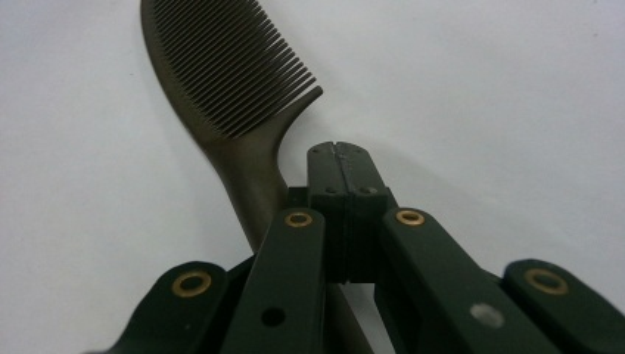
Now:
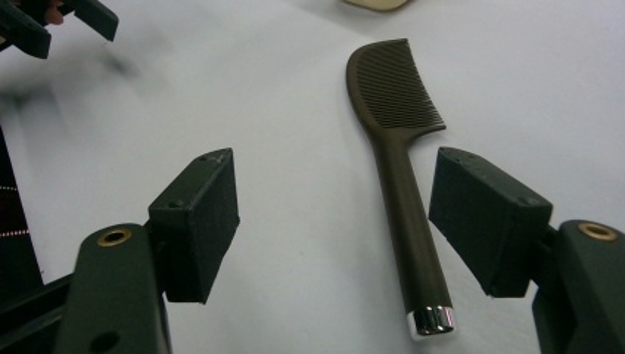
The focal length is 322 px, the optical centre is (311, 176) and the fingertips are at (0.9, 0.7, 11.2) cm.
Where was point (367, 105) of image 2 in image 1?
[196, 105]
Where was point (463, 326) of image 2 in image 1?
out of view
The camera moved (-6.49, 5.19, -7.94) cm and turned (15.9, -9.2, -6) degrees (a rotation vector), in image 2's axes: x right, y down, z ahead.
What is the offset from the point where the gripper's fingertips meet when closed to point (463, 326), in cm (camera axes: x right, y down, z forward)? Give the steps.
In image 1: out of view, so can't triangulate
Depth by eye ≈ 13.7 cm
Right of the camera = (x - centre x) · depth / focal length = (463 - 311) · 13.7 / 322 = 6.5 cm
Down from the camera = (y - centre y) · depth / focal length = (326 - 176) · 13.7 / 322 = 6.4 cm
From the fingertips = (right, down, depth) - fingertips = (6.5, 6.4, 13.7) - (0.9, 0.7, 11.2) = (5.6, 5.7, 2.5) cm
Is that point where the fingertips would close? no
